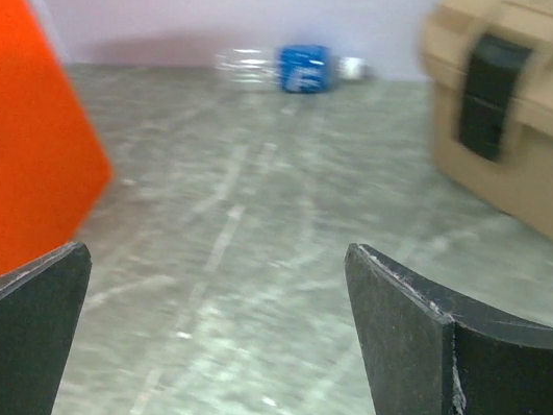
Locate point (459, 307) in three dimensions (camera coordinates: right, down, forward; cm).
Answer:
(3.6, 2.0, 9.3)

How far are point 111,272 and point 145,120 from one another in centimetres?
28.9

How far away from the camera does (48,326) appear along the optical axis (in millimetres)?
112

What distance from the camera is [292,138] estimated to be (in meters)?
0.632

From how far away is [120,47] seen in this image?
32.60 inches

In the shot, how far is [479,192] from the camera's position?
1.655 feet

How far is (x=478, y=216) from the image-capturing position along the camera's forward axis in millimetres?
504

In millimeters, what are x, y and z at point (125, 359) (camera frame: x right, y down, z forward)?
(-157, 157, 458)

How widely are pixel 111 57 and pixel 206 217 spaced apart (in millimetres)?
486

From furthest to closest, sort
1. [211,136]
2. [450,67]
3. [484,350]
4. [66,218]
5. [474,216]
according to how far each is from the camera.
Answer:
[211,136] > [66,218] > [474,216] > [450,67] > [484,350]

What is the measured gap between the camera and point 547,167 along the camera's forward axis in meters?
0.401

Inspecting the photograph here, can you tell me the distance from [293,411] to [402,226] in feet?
0.743

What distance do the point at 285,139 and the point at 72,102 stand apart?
0.934ft

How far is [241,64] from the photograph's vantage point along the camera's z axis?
29.66 inches

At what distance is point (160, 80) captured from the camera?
0.784 metres

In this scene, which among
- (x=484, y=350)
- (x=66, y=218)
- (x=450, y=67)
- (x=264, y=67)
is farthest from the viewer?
(x=264, y=67)

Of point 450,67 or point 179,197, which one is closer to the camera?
point 450,67

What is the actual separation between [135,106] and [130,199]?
0.710 ft

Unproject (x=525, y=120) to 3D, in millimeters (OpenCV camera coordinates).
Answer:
(191, -67, 364)

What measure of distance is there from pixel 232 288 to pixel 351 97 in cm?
33.9

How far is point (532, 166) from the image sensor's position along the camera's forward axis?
414 mm

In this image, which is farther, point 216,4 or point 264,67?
point 264,67

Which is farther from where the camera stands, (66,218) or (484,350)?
(66,218)
